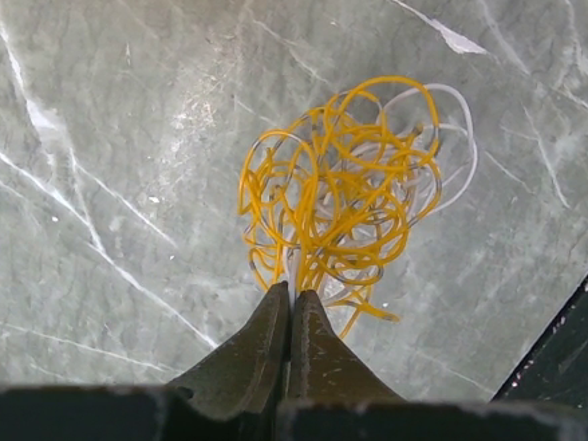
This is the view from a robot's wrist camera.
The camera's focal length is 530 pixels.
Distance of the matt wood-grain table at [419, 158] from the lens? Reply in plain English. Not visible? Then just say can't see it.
can't see it
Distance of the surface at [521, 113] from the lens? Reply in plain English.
About 0.227 m from the camera.
